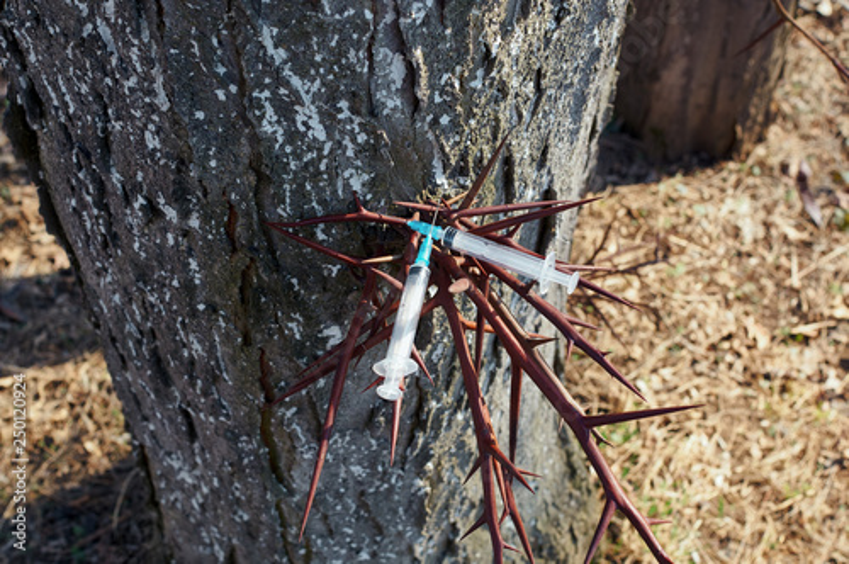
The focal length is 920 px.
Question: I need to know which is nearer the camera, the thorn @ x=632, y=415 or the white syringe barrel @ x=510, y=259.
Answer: the thorn

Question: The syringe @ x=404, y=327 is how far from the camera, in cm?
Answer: ~53.9 cm

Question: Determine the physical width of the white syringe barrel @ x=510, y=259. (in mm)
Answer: ~12 mm

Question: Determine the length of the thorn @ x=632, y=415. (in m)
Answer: ~0.065 m

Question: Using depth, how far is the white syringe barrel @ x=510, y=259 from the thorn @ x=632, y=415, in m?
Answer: ~0.133 m

